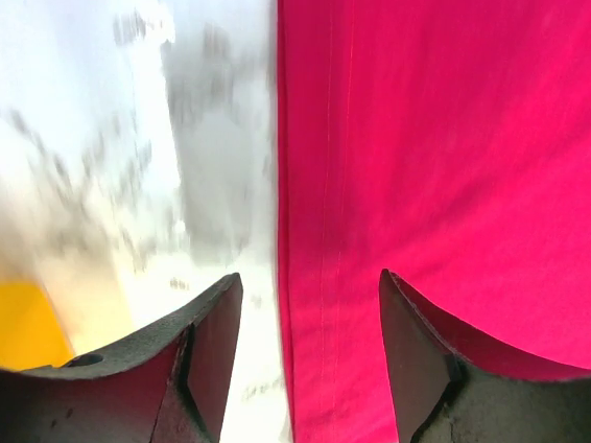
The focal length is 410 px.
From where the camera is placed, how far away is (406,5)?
122mm

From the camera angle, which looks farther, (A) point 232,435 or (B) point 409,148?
(A) point 232,435

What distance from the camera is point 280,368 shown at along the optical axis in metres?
0.195

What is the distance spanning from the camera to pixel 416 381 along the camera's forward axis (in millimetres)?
93

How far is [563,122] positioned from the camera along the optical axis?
0.468 feet

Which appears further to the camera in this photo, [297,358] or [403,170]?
[297,358]

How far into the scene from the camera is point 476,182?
0.151 meters

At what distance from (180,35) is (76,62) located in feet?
0.102

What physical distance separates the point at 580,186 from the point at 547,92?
4.5 cm

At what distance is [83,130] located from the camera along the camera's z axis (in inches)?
5.16

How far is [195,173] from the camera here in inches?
5.59

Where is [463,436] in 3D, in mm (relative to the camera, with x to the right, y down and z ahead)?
(27, 35, 64)

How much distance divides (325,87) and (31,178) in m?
0.100

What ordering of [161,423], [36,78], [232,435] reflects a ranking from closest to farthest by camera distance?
[161,423] → [36,78] → [232,435]

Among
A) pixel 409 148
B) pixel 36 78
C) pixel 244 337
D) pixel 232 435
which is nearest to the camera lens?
pixel 36 78

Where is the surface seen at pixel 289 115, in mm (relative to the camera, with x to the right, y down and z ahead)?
(-2, -35, 135)

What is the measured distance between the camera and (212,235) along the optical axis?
15.5cm

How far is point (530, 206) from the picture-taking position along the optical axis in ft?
0.520

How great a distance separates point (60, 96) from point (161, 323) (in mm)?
78

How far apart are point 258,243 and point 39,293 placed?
0.276ft

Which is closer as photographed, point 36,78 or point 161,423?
point 161,423

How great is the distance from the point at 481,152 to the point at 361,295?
7.5 cm

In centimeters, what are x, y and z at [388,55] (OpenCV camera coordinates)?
(2.9, -5.2, 12.8)
